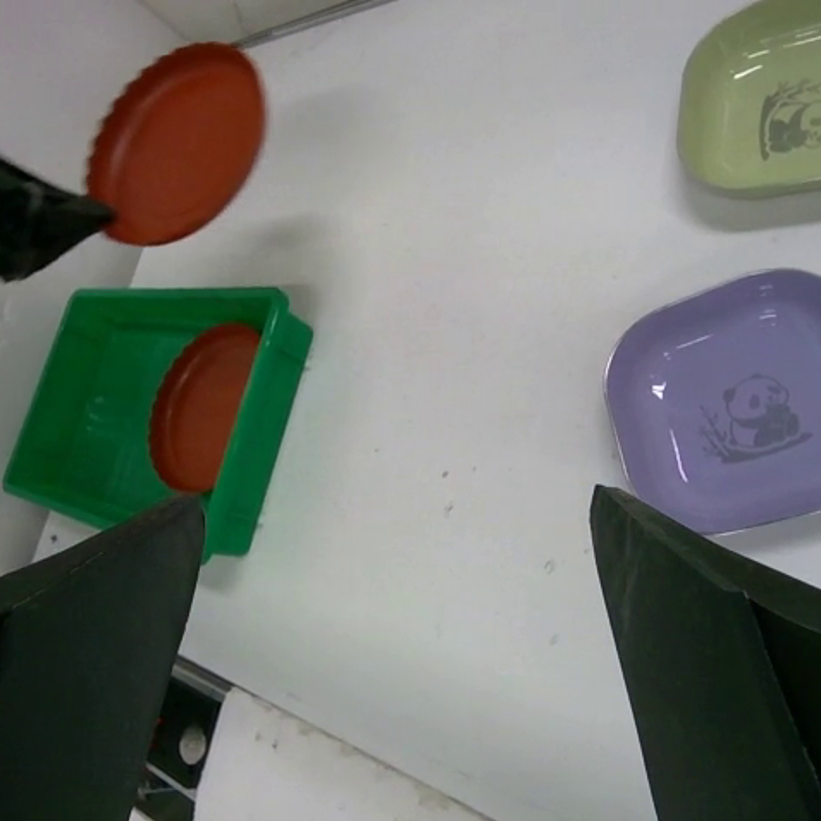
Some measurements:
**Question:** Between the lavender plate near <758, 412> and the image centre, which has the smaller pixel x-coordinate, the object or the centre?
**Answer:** the centre

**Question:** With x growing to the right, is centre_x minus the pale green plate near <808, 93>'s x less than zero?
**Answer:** yes

